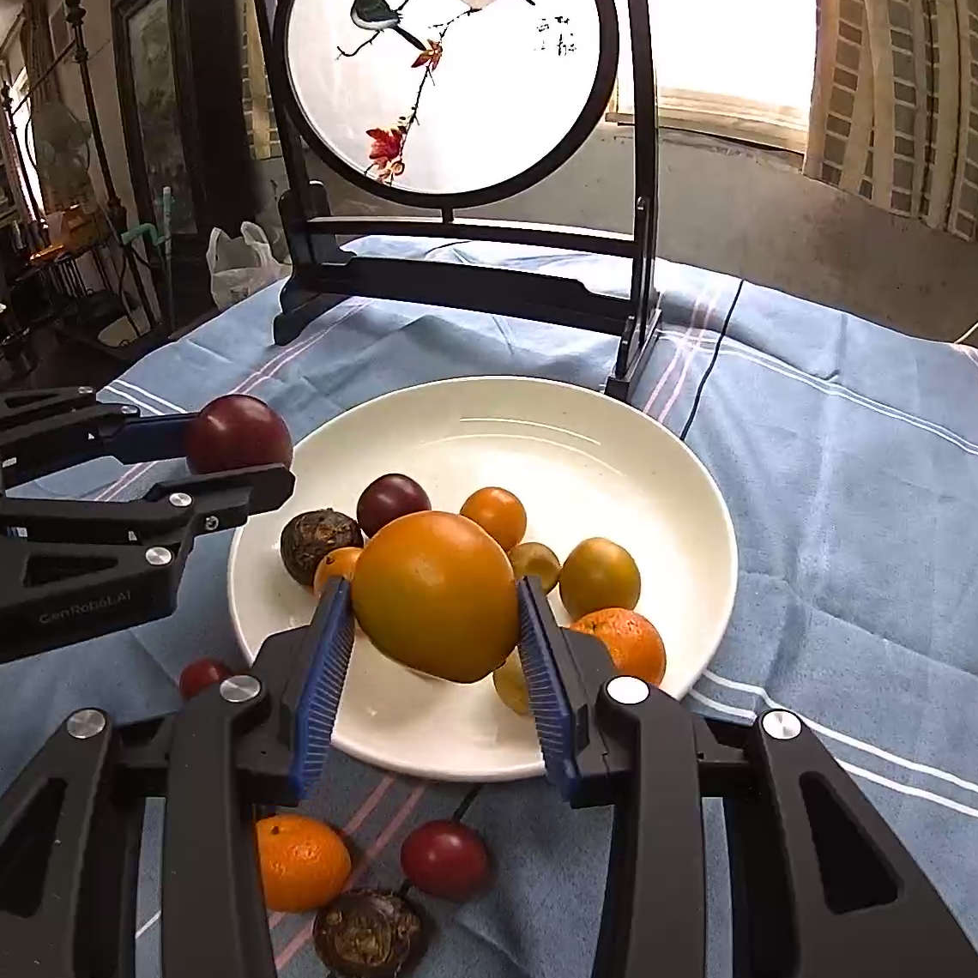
Let me check the distance from the blue cloth located at x=862, y=515 to the white plate located at x=603, y=430. Tell me briefly.
Estimated: 188 mm.
Before the grasp: does the large orange fruit located at x=437, y=596 fit within a 20 mm grip aperture?
No
Could you estimate how far the white plate is from the camera? Tell me briefly.
I'd estimate 315 mm.
